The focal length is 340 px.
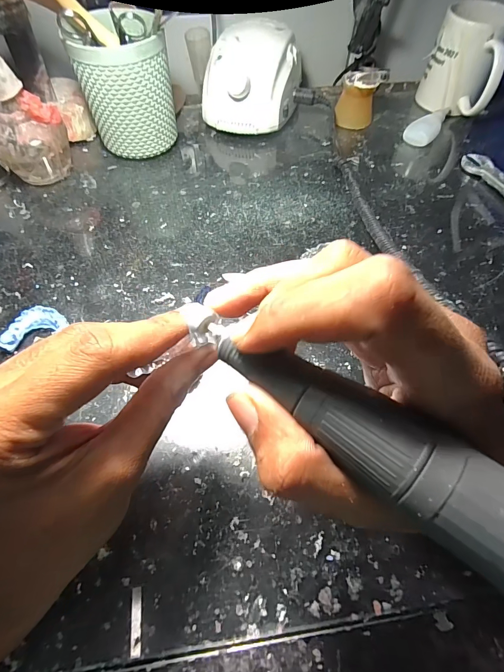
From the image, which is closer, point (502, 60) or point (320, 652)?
point (320, 652)

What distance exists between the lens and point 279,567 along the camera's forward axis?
0.20 m

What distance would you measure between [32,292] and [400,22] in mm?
590

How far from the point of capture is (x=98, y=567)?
7.85 inches

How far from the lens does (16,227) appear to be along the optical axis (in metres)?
0.34

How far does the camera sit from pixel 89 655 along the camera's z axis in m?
0.18

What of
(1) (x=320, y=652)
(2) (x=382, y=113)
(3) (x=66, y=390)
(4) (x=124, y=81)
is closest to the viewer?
(3) (x=66, y=390)

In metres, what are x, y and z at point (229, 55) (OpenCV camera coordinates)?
(-0.026, -0.319, 0.391)

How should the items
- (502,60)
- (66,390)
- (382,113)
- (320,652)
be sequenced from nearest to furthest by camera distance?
(66,390) → (320,652) → (502,60) → (382,113)

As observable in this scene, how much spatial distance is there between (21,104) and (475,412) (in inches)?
16.97

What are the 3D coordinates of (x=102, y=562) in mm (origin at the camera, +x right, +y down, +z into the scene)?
(-88, 133, 201)

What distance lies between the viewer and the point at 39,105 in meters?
0.33

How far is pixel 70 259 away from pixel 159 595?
0.28m

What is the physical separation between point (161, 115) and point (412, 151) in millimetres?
297

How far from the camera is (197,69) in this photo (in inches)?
17.51

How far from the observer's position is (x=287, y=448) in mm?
103

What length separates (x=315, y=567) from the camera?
20.1cm

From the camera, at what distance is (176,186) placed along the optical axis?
0.38m

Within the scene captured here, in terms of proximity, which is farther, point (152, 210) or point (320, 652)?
point (152, 210)

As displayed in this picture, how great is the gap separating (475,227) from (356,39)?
288 mm

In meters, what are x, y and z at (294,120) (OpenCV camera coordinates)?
(0.055, -0.281, 0.449)

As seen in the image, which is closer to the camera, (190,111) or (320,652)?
(320,652)

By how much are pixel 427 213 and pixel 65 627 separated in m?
0.44
